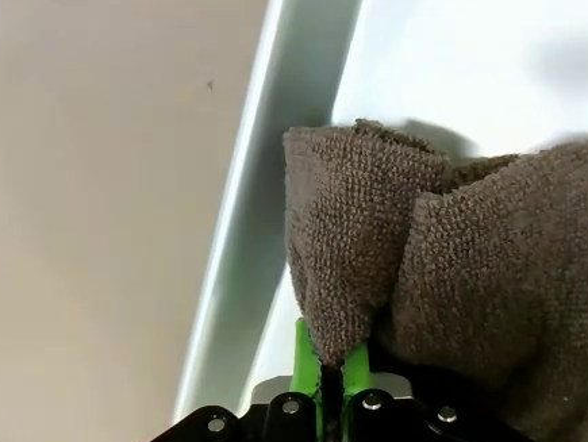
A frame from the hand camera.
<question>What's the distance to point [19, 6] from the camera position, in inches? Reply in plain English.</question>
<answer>The distance from the camera to point [19, 6] is 8.4 inches.</answer>
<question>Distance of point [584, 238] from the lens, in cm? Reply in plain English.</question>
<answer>The camera is separated from point [584, 238] by 11.3 centimeters.</answer>
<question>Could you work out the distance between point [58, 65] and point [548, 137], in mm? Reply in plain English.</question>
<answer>A straight line from point [58, 65] to point [548, 137] would be 205 millimeters long.</answer>
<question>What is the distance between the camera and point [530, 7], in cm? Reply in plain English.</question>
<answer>The z-distance from the camera to point [530, 7] is 11.8 centimeters.</answer>
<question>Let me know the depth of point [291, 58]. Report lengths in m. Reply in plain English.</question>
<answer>Measured from the camera, point [291, 58] is 0.135 meters away.</answer>
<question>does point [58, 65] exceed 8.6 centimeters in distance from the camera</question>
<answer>Yes</answer>
